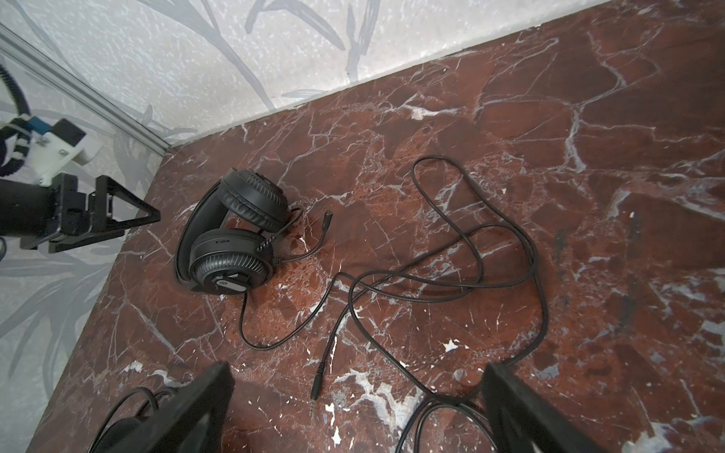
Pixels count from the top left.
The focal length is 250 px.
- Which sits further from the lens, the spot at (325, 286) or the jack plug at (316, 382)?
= spot at (325, 286)
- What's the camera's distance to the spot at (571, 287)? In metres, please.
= 0.227
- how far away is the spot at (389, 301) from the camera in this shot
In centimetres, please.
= 28.8
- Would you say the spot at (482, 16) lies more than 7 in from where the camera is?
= yes
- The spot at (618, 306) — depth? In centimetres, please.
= 21.0
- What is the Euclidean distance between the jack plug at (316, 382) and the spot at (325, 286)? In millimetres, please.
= 101
